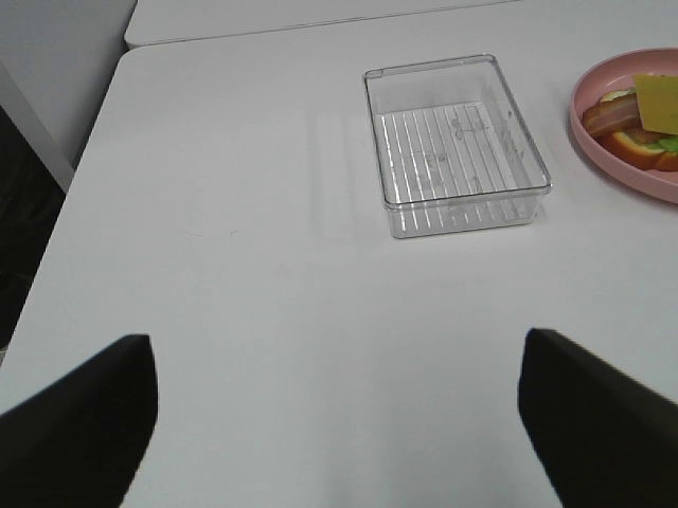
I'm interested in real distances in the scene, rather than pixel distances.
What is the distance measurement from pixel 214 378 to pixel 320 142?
0.869 feet

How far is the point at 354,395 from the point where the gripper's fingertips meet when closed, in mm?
258

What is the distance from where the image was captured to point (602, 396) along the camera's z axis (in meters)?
0.089

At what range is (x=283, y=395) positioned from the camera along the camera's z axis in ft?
1.213

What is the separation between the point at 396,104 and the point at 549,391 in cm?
47.8

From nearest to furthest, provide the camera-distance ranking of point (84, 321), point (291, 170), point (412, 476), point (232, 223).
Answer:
point (412, 476) < point (84, 321) < point (232, 223) < point (291, 170)

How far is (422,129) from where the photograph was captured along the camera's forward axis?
538 mm

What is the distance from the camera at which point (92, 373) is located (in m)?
0.096

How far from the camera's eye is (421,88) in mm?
543

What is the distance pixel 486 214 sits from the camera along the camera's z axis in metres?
0.437

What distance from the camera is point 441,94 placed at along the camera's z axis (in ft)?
1.811

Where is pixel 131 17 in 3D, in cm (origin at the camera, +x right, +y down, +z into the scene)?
(-28.9, -30.1, 74.4)

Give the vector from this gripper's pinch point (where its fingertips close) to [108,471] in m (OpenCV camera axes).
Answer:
(-0.042, 0.013, -0.023)

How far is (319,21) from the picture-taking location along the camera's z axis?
2.277 ft

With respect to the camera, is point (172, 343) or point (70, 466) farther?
point (172, 343)

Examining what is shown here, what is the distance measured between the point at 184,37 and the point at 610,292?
0.591 m

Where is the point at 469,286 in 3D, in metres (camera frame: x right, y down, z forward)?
(0.105, 0.044, 0.413)

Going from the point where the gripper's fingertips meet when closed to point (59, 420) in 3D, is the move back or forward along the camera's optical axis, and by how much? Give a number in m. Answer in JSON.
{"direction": "back", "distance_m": 0.039}

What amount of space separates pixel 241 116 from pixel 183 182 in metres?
0.109

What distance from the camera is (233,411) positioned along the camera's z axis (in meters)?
0.366

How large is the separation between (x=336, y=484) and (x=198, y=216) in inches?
10.56

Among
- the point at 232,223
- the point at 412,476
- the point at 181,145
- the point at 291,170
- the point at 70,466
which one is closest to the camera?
the point at 70,466

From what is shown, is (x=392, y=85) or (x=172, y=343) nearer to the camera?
(x=172, y=343)

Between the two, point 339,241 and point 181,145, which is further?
point 181,145

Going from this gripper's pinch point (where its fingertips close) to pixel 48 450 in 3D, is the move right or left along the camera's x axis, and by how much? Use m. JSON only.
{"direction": "left", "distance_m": 0.043}

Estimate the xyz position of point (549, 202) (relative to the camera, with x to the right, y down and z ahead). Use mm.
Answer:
(186, -25, 461)

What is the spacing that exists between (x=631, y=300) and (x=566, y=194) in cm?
11.3
